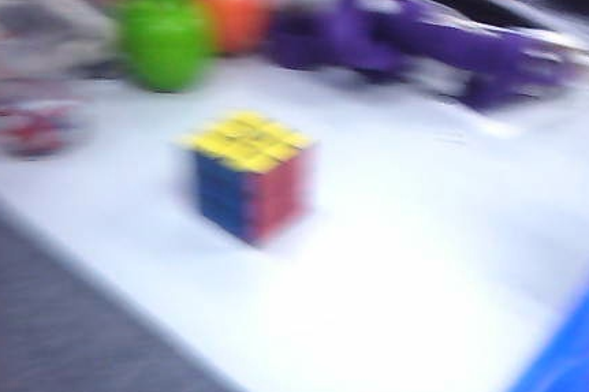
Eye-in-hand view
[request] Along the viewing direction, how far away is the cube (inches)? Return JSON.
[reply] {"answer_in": 14.5}
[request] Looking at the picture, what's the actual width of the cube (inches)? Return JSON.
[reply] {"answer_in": 2.7}
